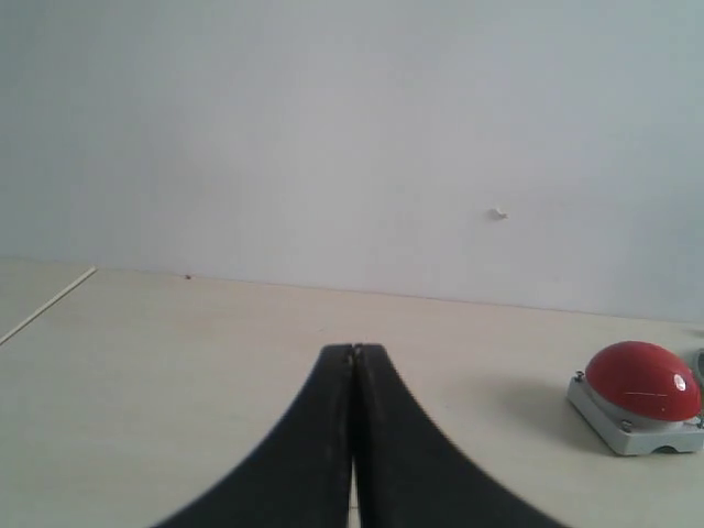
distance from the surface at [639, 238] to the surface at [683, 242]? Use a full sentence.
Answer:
The vector from the surface at [639, 238] to the surface at [683, 242] has a length of 5.2 cm.
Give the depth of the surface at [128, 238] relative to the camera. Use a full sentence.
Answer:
From the viewpoint of this photo, the surface at [128, 238] is 70.8 cm away.
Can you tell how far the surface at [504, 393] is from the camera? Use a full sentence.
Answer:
The picture puts the surface at [504, 393] at a depth of 52.3 cm.
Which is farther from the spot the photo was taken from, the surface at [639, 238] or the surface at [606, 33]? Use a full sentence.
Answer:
For the surface at [639, 238] versus the surface at [606, 33], the deeper object is the surface at [639, 238].
